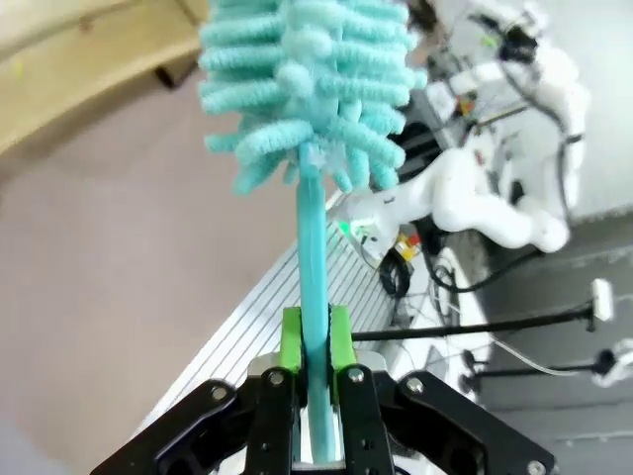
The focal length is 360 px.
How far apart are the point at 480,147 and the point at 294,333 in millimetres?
2387

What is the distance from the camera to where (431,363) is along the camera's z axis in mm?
1134

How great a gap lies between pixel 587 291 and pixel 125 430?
3562 mm

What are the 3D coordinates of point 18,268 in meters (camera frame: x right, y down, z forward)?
(-0.430, 0.036, 0.387)

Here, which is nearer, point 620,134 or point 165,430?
point 165,430

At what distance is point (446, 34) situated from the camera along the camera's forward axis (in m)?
2.340

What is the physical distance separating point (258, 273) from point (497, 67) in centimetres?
168.9

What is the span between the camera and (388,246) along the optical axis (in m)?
1.140

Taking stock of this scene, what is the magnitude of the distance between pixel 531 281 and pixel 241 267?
3.487 meters

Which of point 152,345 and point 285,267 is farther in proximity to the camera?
point 285,267

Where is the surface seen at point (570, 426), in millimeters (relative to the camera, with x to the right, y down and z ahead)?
(1800, 1302, 1867)

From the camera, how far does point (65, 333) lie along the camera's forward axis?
0.423 meters

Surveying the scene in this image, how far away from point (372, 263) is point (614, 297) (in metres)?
2.766

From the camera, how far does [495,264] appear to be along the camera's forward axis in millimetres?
3370

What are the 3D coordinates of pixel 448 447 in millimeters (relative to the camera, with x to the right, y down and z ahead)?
(38, 59, 87)

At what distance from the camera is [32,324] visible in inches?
15.28

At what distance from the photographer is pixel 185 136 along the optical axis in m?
0.628

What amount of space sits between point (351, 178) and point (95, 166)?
53.3 cm

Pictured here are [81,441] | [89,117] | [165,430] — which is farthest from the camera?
[89,117]

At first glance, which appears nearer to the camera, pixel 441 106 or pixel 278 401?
pixel 278 401

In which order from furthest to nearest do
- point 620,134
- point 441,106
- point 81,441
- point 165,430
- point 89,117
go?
point 620,134 → point 441,106 → point 89,117 → point 81,441 → point 165,430

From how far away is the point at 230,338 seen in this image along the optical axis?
758 millimetres

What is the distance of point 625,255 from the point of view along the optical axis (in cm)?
256.2
